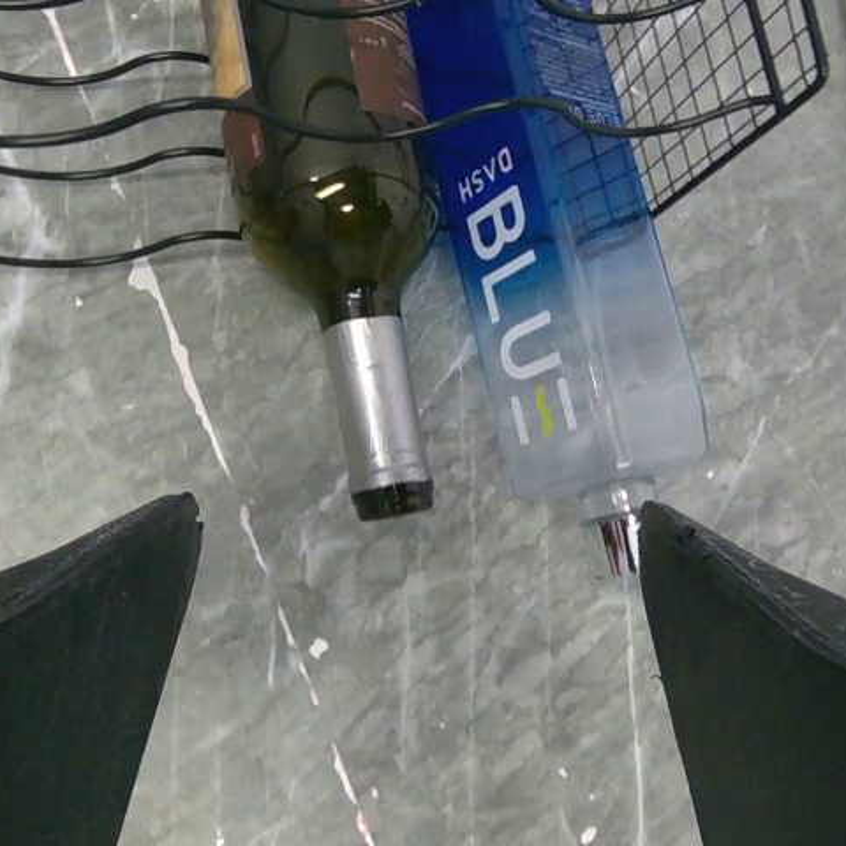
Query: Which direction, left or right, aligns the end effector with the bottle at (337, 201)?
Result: left
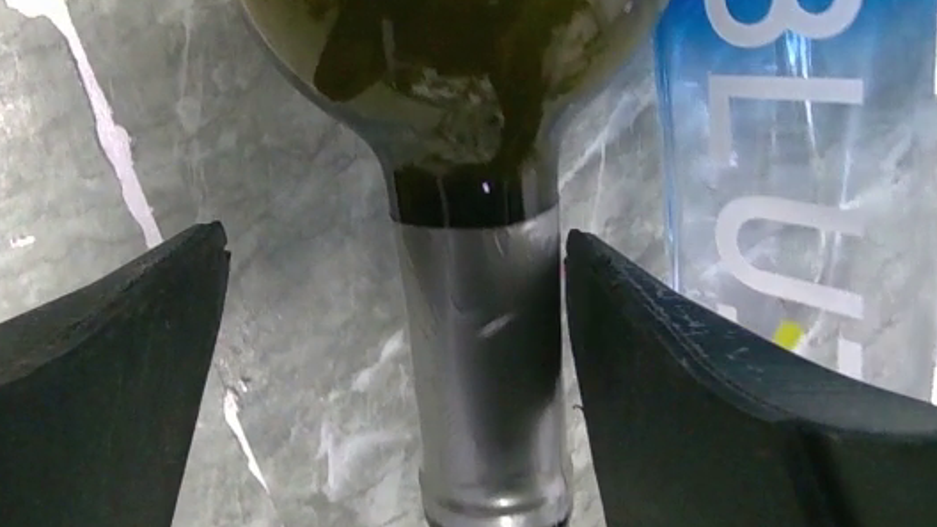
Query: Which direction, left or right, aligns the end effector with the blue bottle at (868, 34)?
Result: right
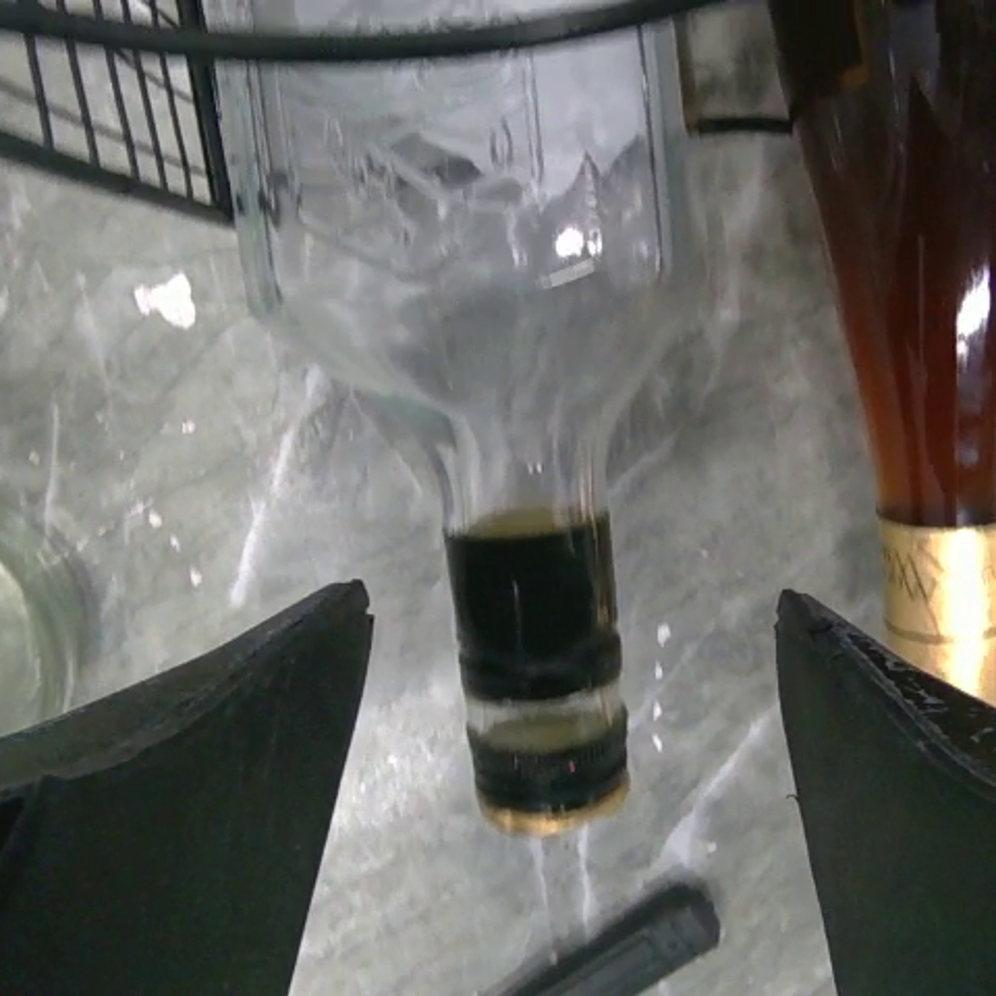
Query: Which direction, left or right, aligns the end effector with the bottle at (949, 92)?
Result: right
